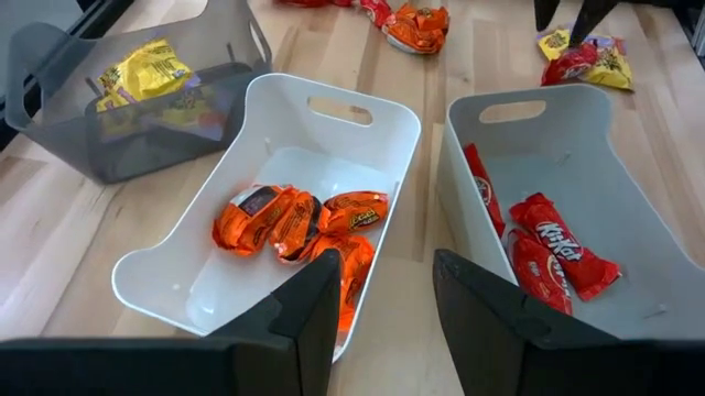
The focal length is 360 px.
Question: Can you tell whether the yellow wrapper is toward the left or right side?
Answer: Left.

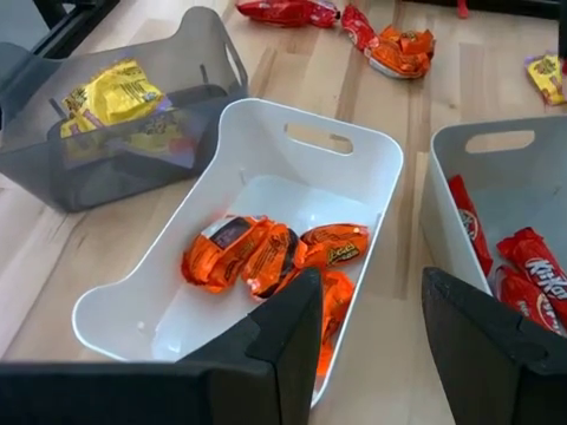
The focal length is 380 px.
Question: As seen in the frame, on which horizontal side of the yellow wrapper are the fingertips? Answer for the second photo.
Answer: Left.

